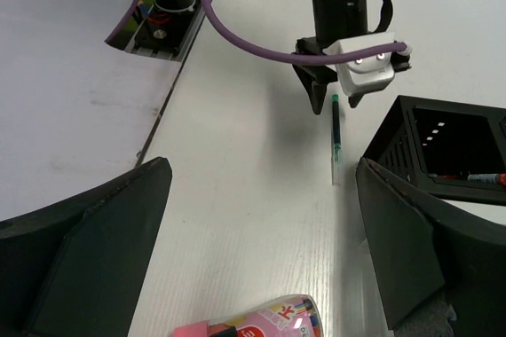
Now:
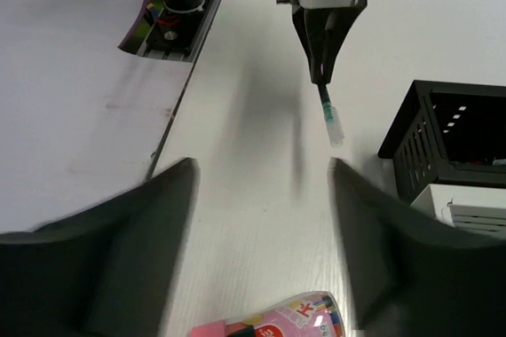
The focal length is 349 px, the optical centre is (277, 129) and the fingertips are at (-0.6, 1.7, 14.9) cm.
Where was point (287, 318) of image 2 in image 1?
[268, 320]
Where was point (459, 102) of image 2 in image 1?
[438, 118]
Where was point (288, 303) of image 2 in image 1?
[269, 306]
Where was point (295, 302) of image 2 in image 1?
[276, 305]
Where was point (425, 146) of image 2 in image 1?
[406, 158]
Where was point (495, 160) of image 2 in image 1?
[470, 175]
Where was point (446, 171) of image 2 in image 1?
[426, 184]
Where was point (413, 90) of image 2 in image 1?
[397, 104]
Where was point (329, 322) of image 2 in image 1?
[309, 324]
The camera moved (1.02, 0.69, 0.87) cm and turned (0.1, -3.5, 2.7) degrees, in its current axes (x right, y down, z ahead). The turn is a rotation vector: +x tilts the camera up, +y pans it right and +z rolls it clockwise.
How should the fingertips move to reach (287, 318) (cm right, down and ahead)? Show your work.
Same point in image 1: (268, 320)
Lens distortion: small, but there's too little parallax to triangulate reliably
Depth ≈ 28.1 cm
Right of the camera ≈ 0.8 cm
Down from the camera ≈ 15.4 cm
Offset = (right, down, depth) − fingertips = (0.8, 15.4, 28.1) − (-0.6, 1.7, 14.9) = (1.4, 13.7, 13.2) cm
Would the fingertips close on that exact spot? no
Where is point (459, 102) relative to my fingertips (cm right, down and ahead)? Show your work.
Same point in image 1: (438, 118)
Lens distortion: small
With the camera's turn undone = (438, 118) rotated by (-0.1, 3.5, -2.7) degrees = (464, 110)
Shift in y = 110 − 102 = 8 px, too small to triangulate
Depth ≈ 32.8 cm
Right of the camera ≈ 17.3 cm
Down from the camera ≈ -2.6 cm
Offset = (right, down, depth) − fingertips = (17.3, -2.6, 32.8) − (-0.6, 1.7, 14.9) = (17.9, -4.3, 17.9) cm
Would the fingertips close on that exact spot? no
